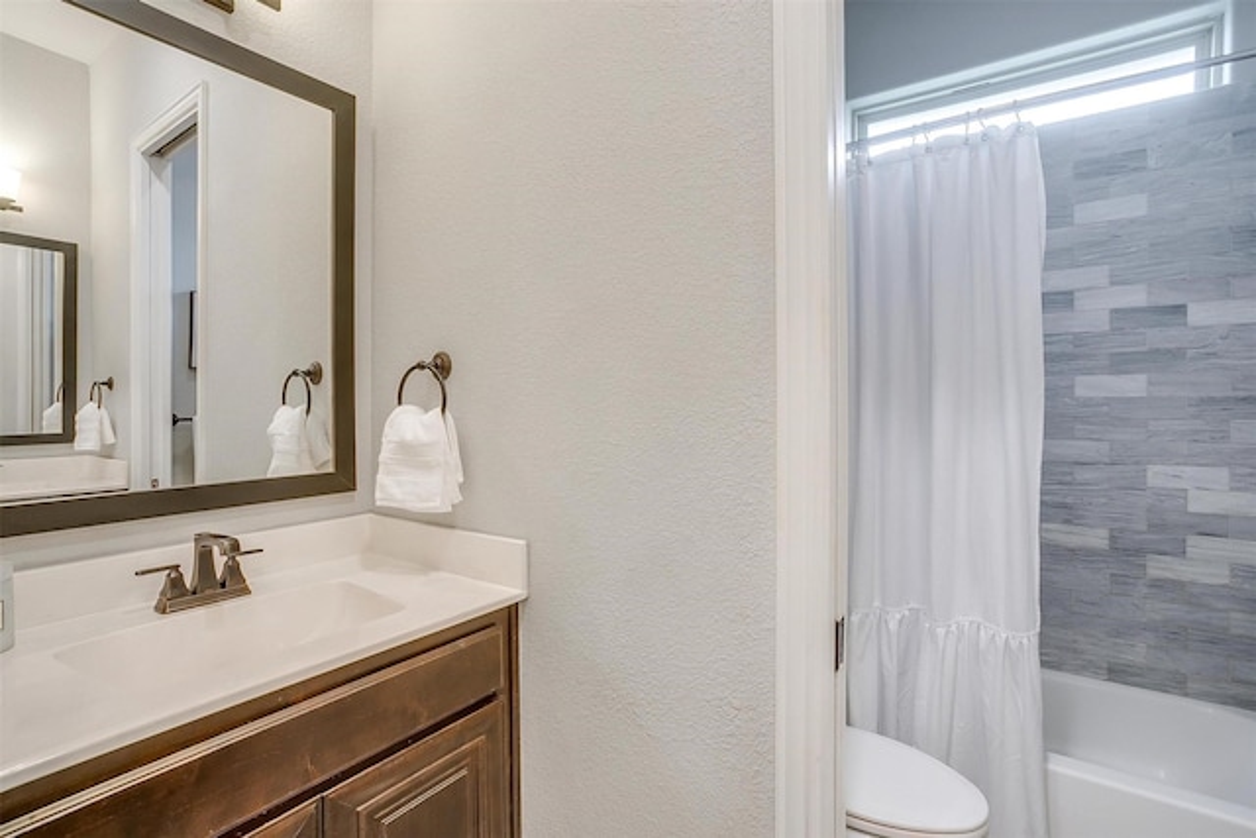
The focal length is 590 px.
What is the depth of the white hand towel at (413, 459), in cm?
118.6
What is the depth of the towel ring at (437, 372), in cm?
127.9
